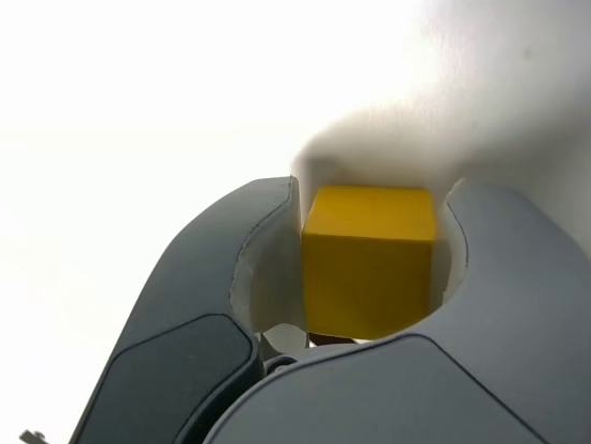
The range from the camera to the yellow cube at (x=367, y=263) is 123 mm.
Between the yellow cube at (x=367, y=263) and the point at (x=22, y=294), the distance is 212 mm.
From the camera's viewpoint, the closer of the point at (x=348, y=237) and the point at (x=144, y=93) is the point at (x=348, y=237).
Comparing the point at (x=299, y=25) and the point at (x=158, y=246), the more distant object is the point at (x=158, y=246).
Weighing the point at (x=22, y=294) against the point at (x=425, y=142) for camera distance, the nearer is the point at (x=425, y=142).
The point at (x=189, y=127) sits 161 mm from the camera.
